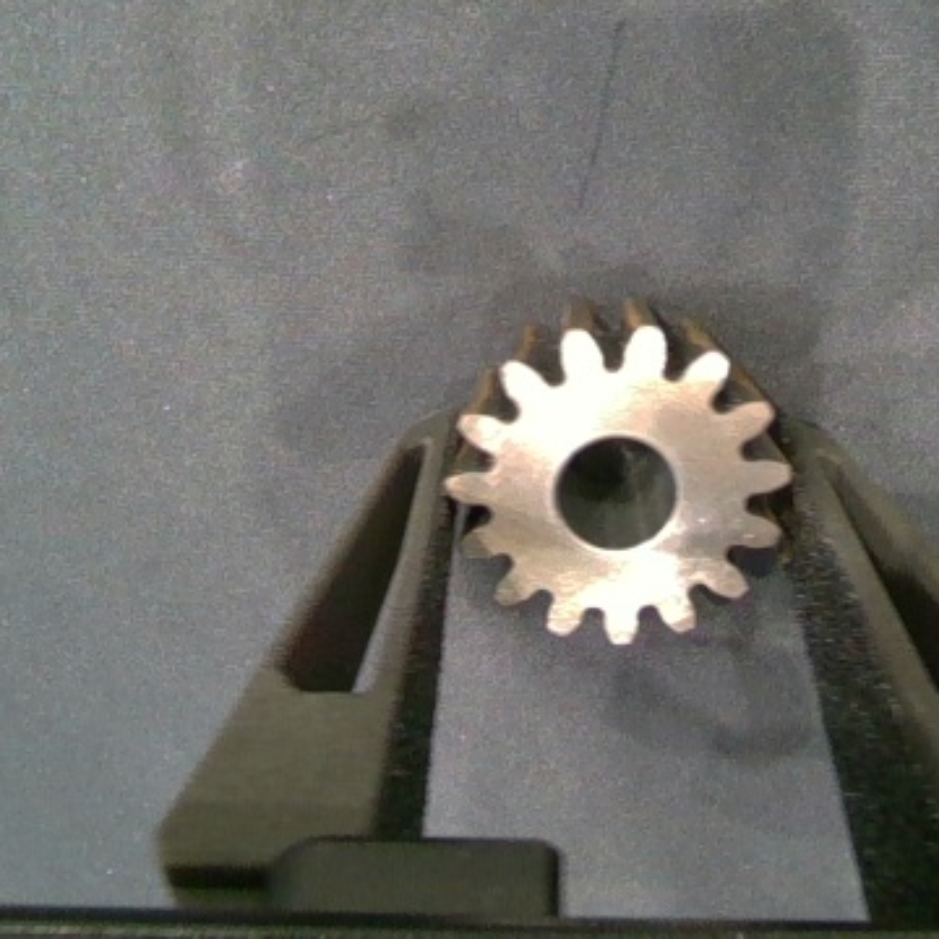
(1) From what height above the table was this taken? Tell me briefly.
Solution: The lens's height over the table is 12 cm.
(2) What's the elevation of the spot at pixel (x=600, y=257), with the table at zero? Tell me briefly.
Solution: The spot at pixel (x=600, y=257) is 0 cm above the table.
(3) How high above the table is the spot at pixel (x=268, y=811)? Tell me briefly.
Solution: Measured up from the table, the spot at pixel (x=268, y=811) is at 7 cm.
